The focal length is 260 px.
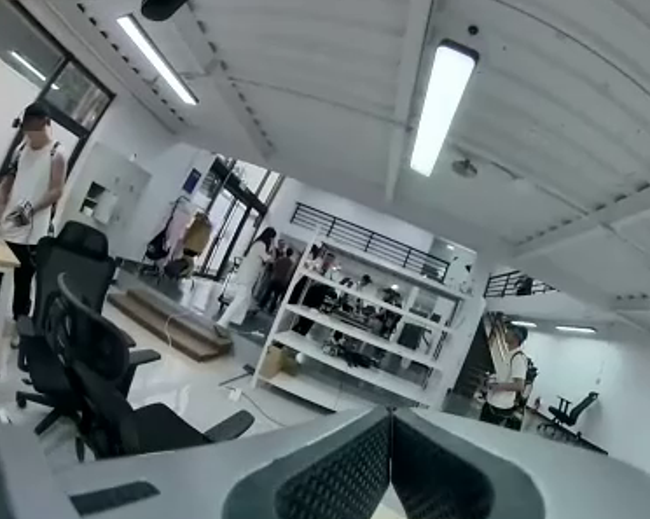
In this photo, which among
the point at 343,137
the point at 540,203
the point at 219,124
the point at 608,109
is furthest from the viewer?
the point at 219,124

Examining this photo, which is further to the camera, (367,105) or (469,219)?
(469,219)

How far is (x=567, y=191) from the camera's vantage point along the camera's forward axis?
5.483ft

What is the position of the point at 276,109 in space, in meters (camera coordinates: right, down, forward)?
(-0.589, -1.665, 2.842)

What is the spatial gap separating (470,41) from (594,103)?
83.1cm

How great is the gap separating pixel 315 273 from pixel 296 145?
1.787 meters

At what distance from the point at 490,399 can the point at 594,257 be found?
7.119 ft

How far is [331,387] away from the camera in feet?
10.838

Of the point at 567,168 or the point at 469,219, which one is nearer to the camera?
the point at 567,168

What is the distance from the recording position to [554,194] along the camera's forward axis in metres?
1.779

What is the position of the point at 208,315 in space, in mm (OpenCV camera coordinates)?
(-1946, 895, 4376)

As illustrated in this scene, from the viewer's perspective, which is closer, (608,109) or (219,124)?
(608,109)

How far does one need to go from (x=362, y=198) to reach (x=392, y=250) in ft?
11.057

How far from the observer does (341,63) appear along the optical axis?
5.957 feet

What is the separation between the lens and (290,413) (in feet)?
8.562

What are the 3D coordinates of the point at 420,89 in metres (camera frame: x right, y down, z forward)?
(0.623, -1.237, 1.655)

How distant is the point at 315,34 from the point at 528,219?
273.5cm

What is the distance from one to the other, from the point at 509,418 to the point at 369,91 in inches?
131.07

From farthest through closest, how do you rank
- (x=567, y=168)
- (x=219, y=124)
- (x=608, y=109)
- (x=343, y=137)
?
(x=219, y=124) → (x=343, y=137) → (x=567, y=168) → (x=608, y=109)

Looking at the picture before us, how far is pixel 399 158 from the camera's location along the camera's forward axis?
2.318 meters

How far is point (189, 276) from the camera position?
5594 millimetres

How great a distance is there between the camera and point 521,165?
1771mm

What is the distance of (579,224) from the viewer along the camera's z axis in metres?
1.804
